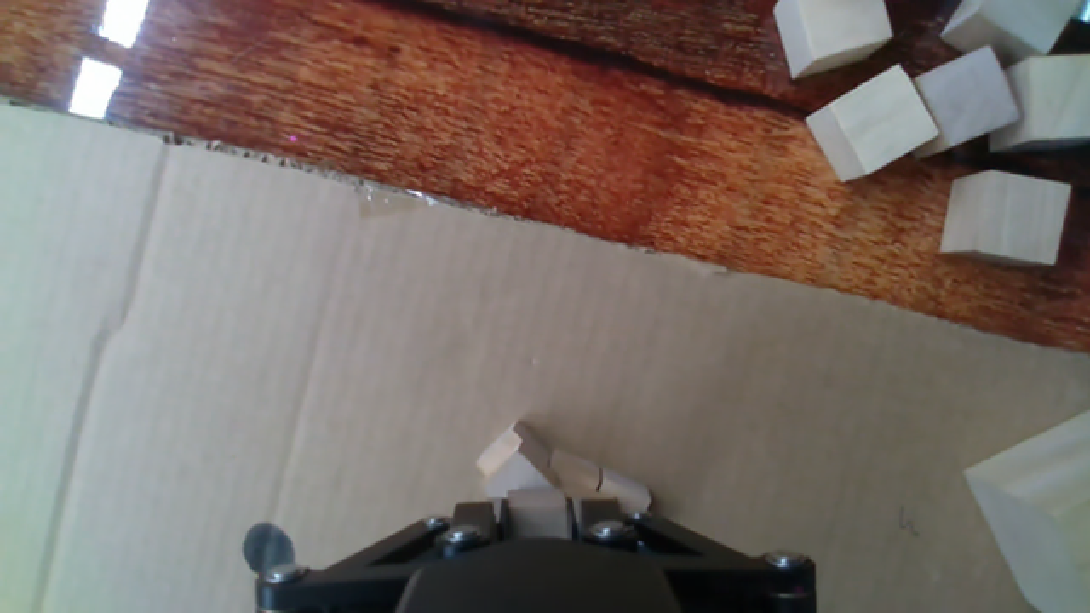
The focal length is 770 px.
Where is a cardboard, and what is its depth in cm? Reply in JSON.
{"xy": [290, 346], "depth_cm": 31.7}
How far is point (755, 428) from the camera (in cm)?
31.3
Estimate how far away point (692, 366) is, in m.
0.313
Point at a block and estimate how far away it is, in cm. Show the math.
Pixel: (876, 121)
Endpoints: (853, 91), (892, 161)
Size in the image = sqrt((892 - 853)^2 + (161 - 91)^2) = 80 px
Real size: about 3.0 cm
Depth = focal length * real size / size in the image = 770 * 3.0 / 80 = 28.9 cm
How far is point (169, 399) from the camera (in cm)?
31.9
